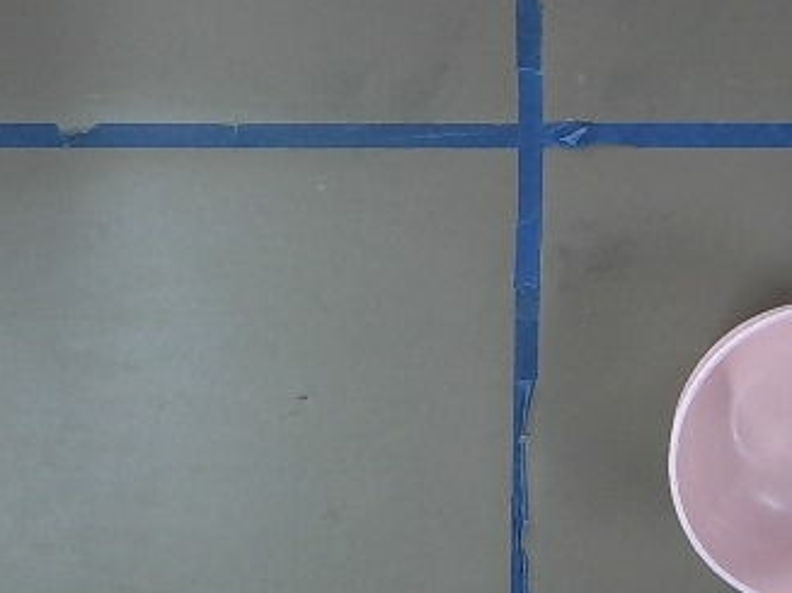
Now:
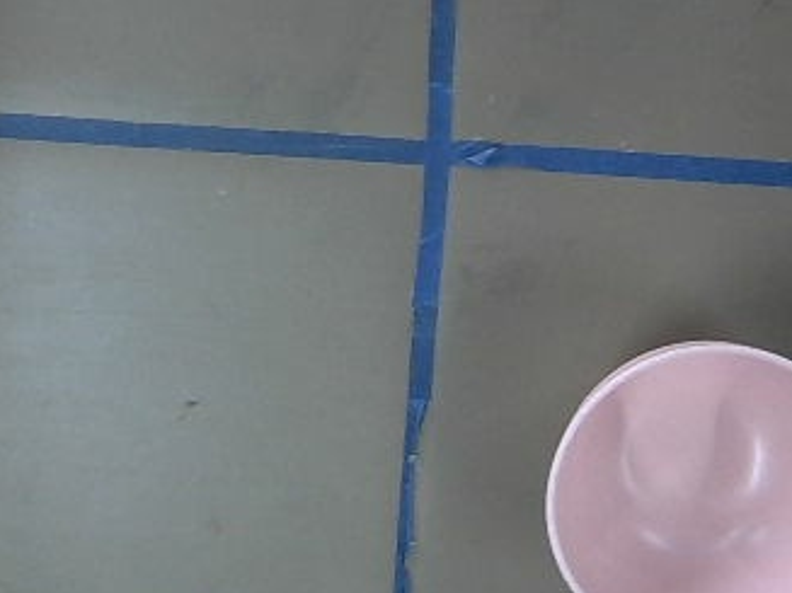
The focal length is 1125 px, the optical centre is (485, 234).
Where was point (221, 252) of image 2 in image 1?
[324, 247]
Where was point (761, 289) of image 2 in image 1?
out of view
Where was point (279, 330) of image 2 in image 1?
[385, 320]
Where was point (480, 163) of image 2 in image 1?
[573, 143]
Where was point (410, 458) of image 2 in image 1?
[520, 438]
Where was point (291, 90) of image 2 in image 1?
[385, 83]
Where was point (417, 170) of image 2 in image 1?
[511, 154]
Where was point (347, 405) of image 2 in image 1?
[455, 390]
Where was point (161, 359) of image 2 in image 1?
[270, 356]
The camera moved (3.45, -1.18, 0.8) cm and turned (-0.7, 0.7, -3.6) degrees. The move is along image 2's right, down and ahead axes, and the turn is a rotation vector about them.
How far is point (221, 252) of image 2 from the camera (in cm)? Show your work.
In image 1: (324, 247)
Lens distortion: small
With the camera's turn undone = (324, 247) rotated by (0.7, -0.7, 3.6) degrees = (310, 223)
Disparity in x = 310 − 221 = 89 px
Pixels from centre = 310 − 485 = -175 px
Depth = (focal length × move right − pixels from centre × move ahead) ÷ disparity = (1125 × 3.45 − (-175) × 0.8) ÷ 89 = (3881.25 − (-140)) ÷ 89 = 4021.25 ÷ 89 = 45.2 cm
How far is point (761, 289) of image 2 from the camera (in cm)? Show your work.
In image 1: out of view, so can't triangulate
Estimated depth ≈ 45.1 cm
